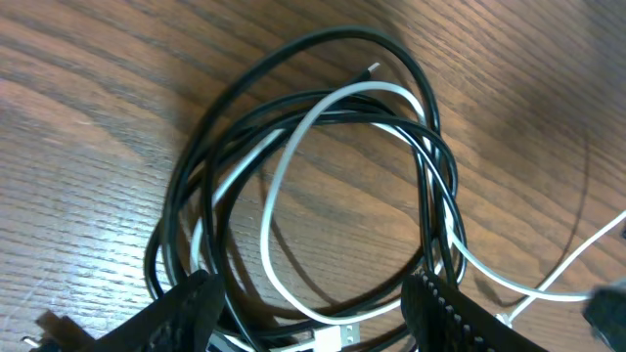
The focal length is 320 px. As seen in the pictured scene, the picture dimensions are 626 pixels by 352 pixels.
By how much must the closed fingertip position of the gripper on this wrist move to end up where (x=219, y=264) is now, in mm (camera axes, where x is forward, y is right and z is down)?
(46, -42, 6)

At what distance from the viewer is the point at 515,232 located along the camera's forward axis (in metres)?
0.198

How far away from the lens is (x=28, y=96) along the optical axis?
0.378ft

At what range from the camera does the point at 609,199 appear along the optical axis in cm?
22.0

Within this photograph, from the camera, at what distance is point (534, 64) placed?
0.599 ft

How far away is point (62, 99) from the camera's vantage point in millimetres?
118

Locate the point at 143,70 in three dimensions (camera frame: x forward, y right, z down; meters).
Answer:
(0.125, -0.068, -0.042)

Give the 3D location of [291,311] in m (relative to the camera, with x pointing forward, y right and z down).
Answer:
(0.160, -0.012, 0.068)

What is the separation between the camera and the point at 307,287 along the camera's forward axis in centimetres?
16.1

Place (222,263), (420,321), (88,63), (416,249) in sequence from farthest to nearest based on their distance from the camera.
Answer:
(416,249), (222,263), (88,63), (420,321)

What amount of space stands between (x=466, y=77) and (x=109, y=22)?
0.548 ft

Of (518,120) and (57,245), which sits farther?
(518,120)

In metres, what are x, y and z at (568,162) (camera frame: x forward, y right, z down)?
(0.203, 0.163, -0.009)

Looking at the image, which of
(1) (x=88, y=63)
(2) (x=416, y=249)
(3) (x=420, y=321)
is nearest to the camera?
(3) (x=420, y=321)

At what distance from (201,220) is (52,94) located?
0.072 metres

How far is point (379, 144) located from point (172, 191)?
99 millimetres

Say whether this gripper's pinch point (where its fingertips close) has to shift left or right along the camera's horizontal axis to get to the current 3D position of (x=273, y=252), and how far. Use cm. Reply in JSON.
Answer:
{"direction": "left", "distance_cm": 1.9}

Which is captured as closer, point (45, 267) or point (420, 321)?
point (420, 321)

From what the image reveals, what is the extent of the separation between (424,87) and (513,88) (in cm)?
6.2

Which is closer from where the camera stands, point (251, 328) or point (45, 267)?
point (45, 267)

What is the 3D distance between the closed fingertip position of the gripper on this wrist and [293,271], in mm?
64

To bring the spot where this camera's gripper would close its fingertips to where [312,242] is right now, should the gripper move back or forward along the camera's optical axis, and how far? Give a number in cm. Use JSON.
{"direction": "forward", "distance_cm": 6.2}

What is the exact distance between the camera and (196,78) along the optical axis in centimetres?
13.1

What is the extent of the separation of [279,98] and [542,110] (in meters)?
0.161

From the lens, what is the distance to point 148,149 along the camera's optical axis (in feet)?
0.425

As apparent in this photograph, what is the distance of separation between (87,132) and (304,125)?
8.5 cm

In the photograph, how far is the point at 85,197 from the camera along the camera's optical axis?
12.5cm
